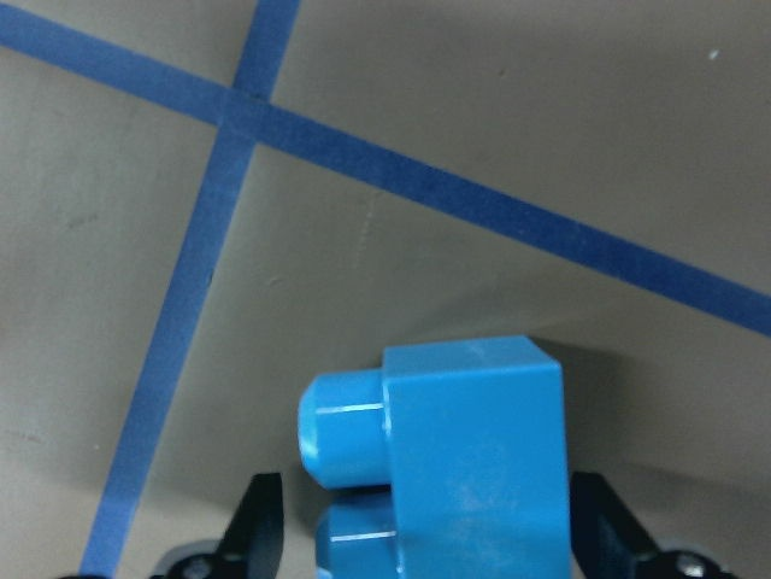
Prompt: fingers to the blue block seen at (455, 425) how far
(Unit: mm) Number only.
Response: 50

